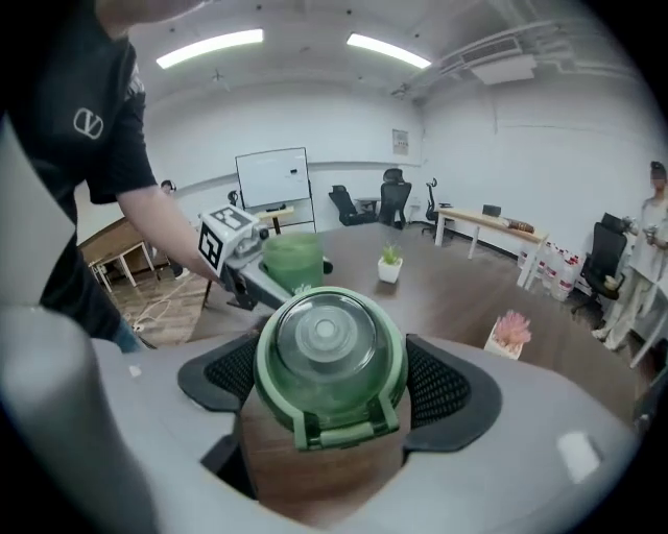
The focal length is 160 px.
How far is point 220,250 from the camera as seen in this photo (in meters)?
0.183

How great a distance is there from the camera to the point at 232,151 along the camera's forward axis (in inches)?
87.83

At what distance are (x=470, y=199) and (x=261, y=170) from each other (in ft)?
12.918

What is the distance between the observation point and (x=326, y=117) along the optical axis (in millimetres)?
2389

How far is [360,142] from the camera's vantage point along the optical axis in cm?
274.9

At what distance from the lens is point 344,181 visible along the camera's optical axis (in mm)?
3066

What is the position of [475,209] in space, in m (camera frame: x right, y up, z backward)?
(2.724, 0.983, -2.317)

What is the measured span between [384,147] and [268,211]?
9.080ft

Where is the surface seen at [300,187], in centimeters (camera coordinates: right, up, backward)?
(-59.8, 135.0, -271.3)

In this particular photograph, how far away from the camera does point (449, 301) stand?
0.947ft

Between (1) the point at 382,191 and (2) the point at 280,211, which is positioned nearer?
(1) the point at 382,191

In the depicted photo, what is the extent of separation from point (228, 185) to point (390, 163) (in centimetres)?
340.2

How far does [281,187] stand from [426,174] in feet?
10.893

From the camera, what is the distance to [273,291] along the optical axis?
0.179 meters

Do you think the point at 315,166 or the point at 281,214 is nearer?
the point at 281,214

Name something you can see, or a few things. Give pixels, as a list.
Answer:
- lid [329,348]

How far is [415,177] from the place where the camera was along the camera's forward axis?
336.2cm

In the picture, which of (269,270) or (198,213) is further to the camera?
(198,213)
